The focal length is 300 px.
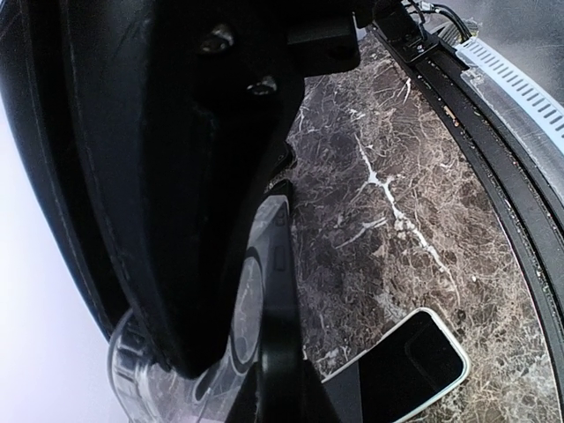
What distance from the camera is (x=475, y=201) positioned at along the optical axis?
0.244 m

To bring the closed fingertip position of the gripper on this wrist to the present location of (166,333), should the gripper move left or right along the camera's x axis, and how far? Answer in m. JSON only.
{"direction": "left", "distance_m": 0.021}

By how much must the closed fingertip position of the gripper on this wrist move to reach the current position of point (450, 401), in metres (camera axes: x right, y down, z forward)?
(0.133, 0.091, 0.081)

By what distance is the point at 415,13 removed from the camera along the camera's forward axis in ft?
1.437

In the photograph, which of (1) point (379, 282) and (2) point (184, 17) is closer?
(2) point (184, 17)

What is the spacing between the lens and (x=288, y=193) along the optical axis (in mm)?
473

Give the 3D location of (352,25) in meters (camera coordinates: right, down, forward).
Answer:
(0.019, -0.047, 0.065)

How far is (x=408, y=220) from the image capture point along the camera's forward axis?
29.5cm

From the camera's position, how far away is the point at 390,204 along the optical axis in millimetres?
322

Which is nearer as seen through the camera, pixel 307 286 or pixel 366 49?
pixel 307 286

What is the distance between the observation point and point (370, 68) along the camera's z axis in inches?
19.49

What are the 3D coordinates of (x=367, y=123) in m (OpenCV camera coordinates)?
(0.139, -0.132, 0.424)

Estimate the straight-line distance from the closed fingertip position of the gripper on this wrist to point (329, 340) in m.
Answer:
0.218

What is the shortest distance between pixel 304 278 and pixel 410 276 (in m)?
0.137

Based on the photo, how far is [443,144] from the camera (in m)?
0.302

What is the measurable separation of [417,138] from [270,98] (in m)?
0.329

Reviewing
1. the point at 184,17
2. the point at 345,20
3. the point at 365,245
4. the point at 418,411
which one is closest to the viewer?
the point at 184,17

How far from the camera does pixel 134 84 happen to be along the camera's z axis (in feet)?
0.104

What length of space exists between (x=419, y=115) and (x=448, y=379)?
31.4 cm

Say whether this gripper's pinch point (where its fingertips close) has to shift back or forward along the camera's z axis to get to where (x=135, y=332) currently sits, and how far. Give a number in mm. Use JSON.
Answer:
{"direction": "back", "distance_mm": 44}

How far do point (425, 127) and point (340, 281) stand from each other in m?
0.215

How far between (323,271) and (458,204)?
16.9 centimetres

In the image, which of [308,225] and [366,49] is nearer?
[308,225]

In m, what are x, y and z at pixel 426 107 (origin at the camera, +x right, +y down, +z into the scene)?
(0.199, -0.137, 0.348)

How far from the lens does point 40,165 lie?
41mm

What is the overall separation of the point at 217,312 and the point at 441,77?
1.433 ft

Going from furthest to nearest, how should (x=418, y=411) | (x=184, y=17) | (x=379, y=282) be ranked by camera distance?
(x=379, y=282), (x=418, y=411), (x=184, y=17)
